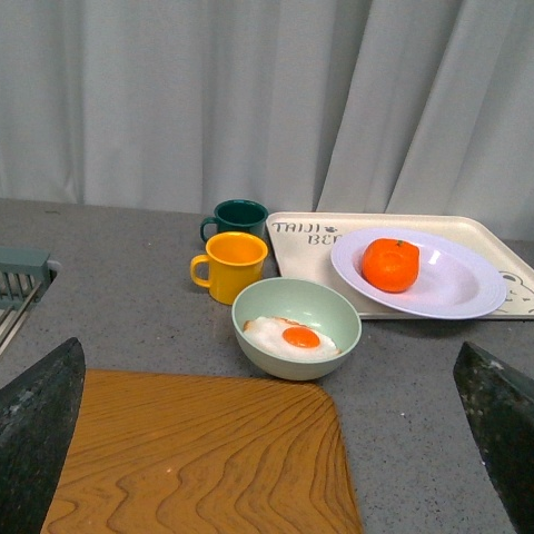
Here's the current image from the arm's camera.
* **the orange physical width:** 7.4 centimeters
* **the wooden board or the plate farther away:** The plate
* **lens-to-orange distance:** 56.6 centimeters
